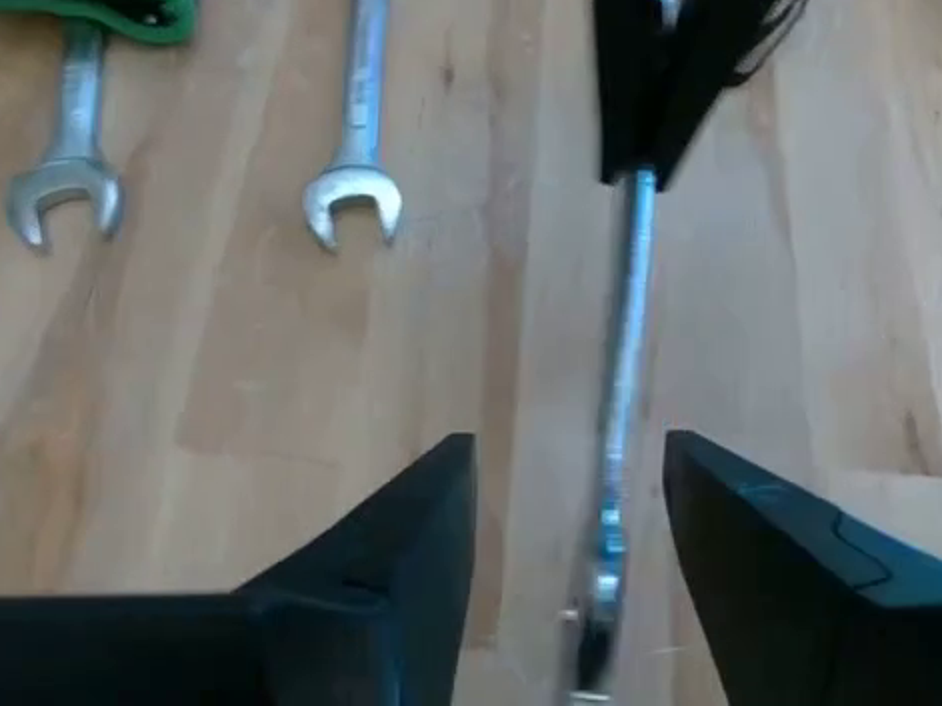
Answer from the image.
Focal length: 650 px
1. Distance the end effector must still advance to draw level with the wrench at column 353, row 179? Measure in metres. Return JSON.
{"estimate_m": 0.106}
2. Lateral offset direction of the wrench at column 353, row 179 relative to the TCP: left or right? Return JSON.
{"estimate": "left"}
